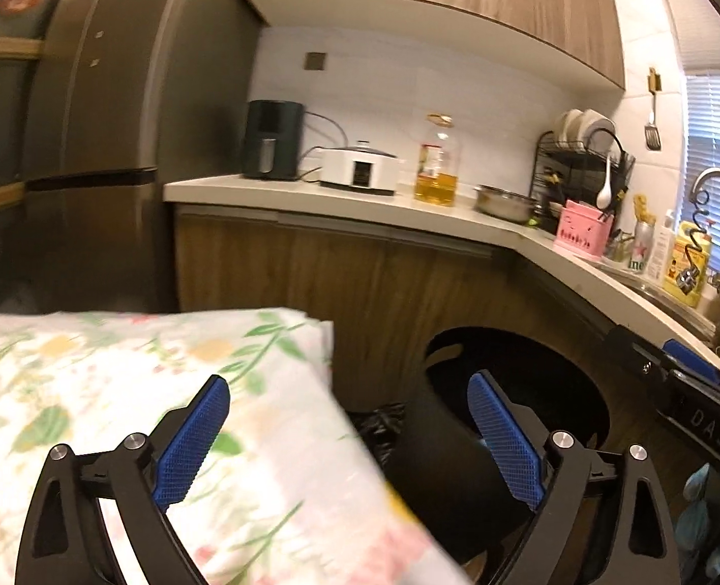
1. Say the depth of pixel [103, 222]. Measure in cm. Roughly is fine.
roughly 62 cm
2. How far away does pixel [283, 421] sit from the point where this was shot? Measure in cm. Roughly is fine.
roughly 28 cm
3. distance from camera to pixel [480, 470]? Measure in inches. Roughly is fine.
roughly 8 in
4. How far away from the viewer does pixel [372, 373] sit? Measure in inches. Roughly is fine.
roughly 38 in
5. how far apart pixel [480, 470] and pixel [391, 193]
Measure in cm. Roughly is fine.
roughly 96 cm
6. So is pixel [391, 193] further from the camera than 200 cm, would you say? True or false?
false
